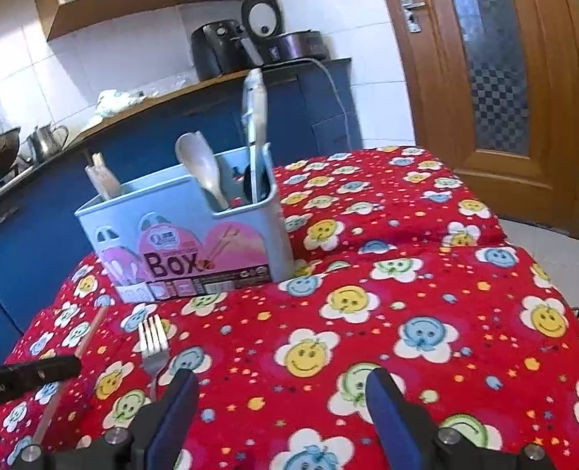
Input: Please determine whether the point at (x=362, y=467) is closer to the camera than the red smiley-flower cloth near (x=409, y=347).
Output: Yes.
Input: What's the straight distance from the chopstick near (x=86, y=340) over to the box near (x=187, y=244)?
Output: 15 cm.
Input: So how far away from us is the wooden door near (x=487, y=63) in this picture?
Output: 97 cm.
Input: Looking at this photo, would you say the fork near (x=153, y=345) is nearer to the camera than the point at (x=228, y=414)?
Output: No.
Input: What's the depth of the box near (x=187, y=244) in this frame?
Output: 25 cm.
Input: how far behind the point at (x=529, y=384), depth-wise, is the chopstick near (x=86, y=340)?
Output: 14 cm.
